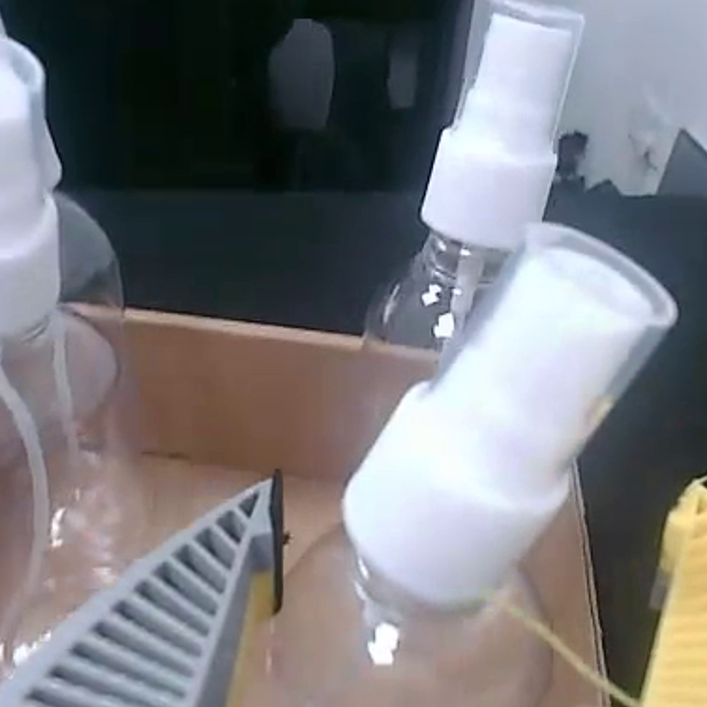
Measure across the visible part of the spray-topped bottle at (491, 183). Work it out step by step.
True span ≈ 2.3 cm
Opposite edges: (434, 162), (544, 204)
Span in the image = √((544 − 434)² + (204 − 162)²) = 118 px
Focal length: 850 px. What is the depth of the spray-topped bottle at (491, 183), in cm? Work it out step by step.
Distance from the camera = focal length × true span ÷ span in the image = 850 × 2.3 ÷ 118 = 16.6 cm
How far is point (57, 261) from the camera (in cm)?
13.9
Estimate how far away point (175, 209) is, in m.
0.41
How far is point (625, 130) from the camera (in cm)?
167.6
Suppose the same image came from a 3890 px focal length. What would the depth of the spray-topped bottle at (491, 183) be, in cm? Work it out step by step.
Distance from the camera = focal length × true span ÷ span in the image = 3890 × 2.3 ÷ 118 = 75.8 cm
